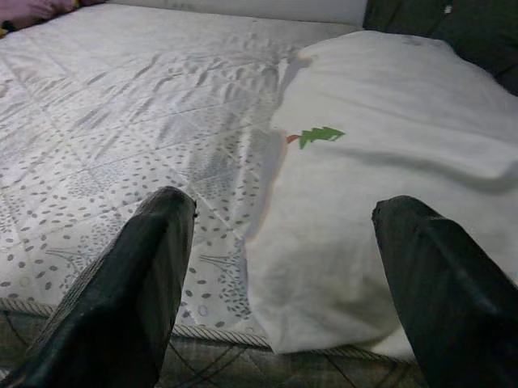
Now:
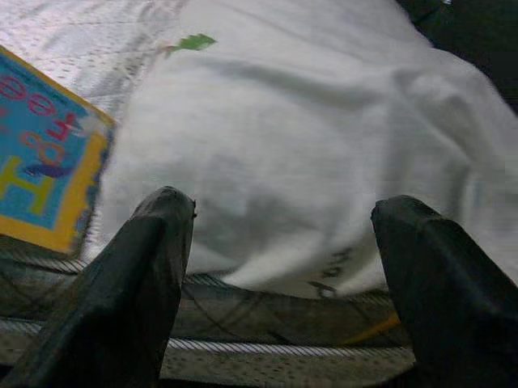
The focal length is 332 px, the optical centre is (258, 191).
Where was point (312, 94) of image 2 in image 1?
[454, 178]
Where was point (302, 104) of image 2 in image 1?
[447, 188]
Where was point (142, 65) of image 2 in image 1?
[239, 143]
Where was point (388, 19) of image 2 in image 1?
[492, 95]
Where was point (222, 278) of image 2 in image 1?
[372, 349]
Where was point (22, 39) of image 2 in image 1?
[141, 132]
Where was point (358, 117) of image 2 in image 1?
[507, 198]
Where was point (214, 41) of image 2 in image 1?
[343, 133]
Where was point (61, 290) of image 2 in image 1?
[222, 361]
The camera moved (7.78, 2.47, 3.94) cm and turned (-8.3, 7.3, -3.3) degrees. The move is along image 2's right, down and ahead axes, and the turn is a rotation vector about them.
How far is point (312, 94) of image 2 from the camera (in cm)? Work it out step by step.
In image 1: (454, 178)
Lens distortion: small
Corrected for the turn = (454, 178) rotated by (8.3, -7.3, 3.3) degrees = (405, 141)
Shift in x = 405 − 312 = 93 px
Pixels from centre = 405 − 258 = 147 px
Depth = (focal length × move right − pixels from centre × move ahead) ÷ shift = (332 × 7.78 − 147 × 3.94) ÷ 93 = (2582.96 − 579.18) ÷ 93 = 2003.78 ÷ 93 = 21.5 cm
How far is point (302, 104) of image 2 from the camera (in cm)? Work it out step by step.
In image 1: (447, 188)
Lens distortion: small
Corrected for the turn = (447, 188) rotated by (8.3, -7.3, 3.3) degrees = (397, 150)
Shift in x = 397 − 302 = 95 px
Pixels from centre = 397 − 258 = 139 px
Depth = (focal length × move right − pixels from centre × move ahead) ÷ shift = (332 × 7.78 − 139 × 3.94) ÷ 95 = (2582.96 − 547.66) ÷ 95 = 2035.3 ÷ 95 = 21.4 cm
